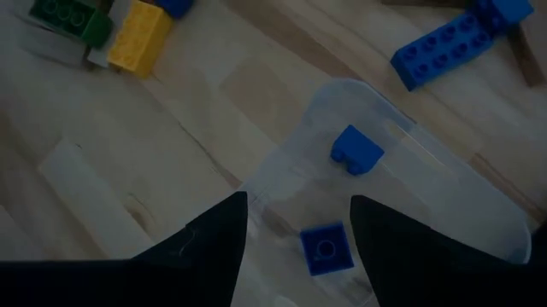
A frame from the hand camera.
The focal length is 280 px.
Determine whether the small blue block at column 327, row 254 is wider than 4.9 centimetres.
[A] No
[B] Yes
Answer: [A]
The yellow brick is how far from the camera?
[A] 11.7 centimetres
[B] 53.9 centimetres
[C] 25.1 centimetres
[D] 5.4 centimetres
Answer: [C]
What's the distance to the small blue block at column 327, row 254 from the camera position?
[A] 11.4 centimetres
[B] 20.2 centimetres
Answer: [B]
